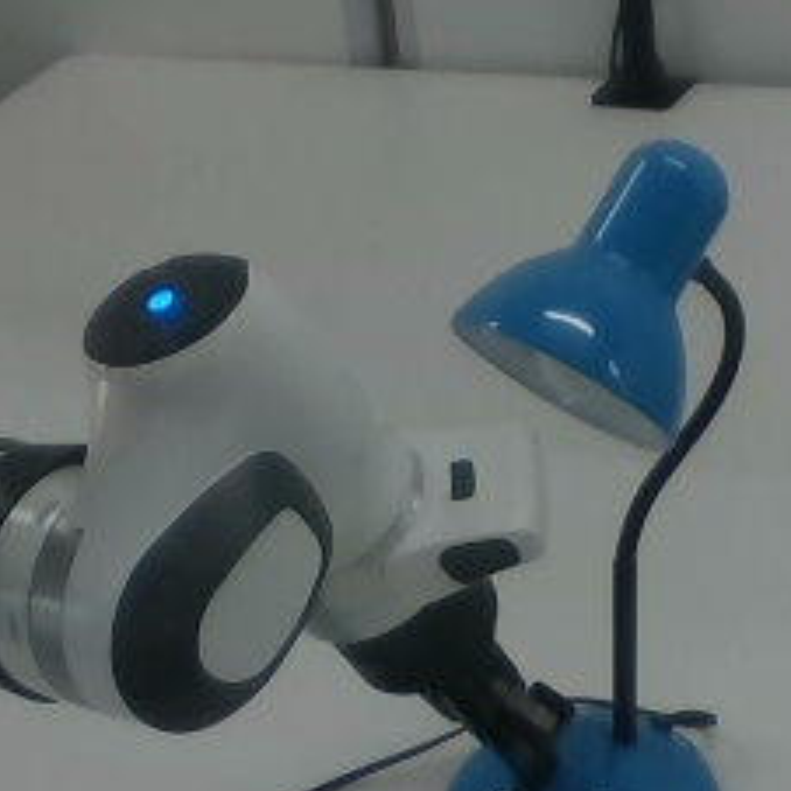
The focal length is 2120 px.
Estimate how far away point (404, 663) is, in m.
0.919
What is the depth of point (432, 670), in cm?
92.4
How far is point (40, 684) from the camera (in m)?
0.815
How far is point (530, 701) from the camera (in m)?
0.949
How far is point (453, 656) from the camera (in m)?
0.924
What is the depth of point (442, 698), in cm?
96.3
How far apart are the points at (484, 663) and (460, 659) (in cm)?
1.5
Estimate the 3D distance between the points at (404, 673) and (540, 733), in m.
0.069
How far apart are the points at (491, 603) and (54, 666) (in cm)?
22.2
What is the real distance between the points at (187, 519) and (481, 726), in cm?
25.2
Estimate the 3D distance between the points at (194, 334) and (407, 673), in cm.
21.2
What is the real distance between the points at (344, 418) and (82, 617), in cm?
13.2
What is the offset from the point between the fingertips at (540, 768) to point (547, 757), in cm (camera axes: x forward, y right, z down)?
-2.3, 0.2, -0.8
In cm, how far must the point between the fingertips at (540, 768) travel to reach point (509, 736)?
5.2
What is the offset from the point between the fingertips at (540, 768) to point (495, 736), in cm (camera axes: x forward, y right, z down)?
-5.7, -2.5, -2.1
